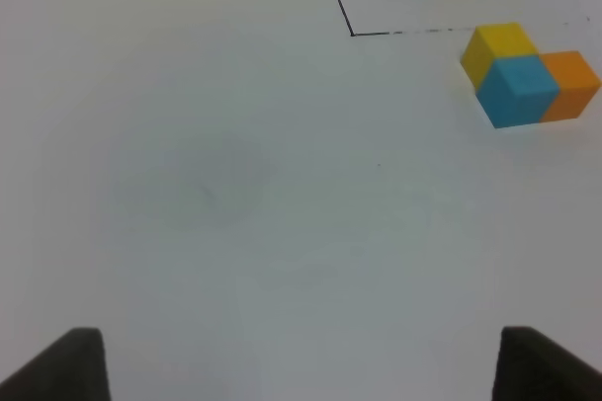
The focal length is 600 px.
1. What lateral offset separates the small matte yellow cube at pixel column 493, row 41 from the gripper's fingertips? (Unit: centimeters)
16.2cm right, more or less.
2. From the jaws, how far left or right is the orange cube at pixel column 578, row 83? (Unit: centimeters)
21.7cm right, more or less.
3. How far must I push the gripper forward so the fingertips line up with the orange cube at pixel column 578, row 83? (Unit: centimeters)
The orange cube at pixel column 578, row 83 is 35.5cm ahead.
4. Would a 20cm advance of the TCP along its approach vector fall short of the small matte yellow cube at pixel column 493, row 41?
Yep
